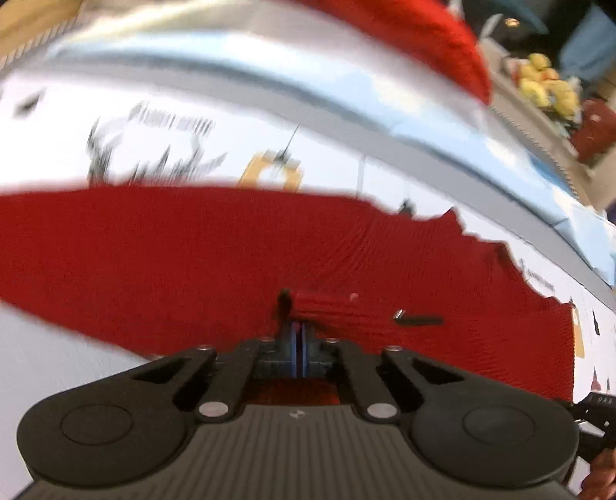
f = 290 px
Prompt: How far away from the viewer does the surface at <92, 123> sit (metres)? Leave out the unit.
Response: 0.258

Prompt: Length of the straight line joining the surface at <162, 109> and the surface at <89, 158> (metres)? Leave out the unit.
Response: 0.118

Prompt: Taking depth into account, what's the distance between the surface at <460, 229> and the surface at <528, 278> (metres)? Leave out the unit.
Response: 0.181

